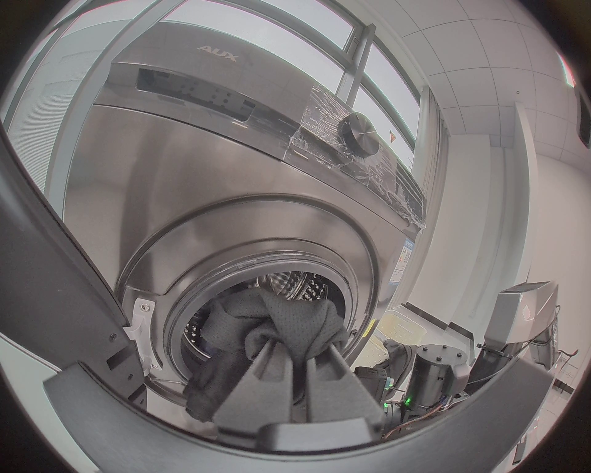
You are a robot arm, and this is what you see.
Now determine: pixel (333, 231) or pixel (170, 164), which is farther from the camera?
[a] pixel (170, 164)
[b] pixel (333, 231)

[b]

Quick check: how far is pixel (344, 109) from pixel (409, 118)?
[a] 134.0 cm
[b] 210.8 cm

[b]

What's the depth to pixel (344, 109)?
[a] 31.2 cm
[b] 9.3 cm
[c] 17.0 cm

[c]

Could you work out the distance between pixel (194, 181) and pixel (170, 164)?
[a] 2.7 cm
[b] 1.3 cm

[a]

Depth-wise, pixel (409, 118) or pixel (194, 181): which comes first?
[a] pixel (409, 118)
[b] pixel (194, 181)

[b]

